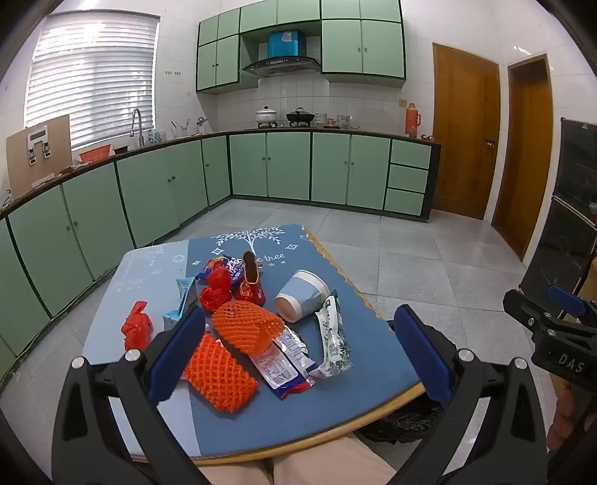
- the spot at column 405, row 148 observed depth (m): 1.75
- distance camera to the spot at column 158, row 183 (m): 1.49
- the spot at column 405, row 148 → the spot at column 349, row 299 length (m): 1.85
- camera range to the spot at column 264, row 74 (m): 2.13
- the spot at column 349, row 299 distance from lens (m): 0.42
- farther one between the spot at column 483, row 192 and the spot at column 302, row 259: spot at column 483, row 192
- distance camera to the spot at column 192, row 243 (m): 0.59
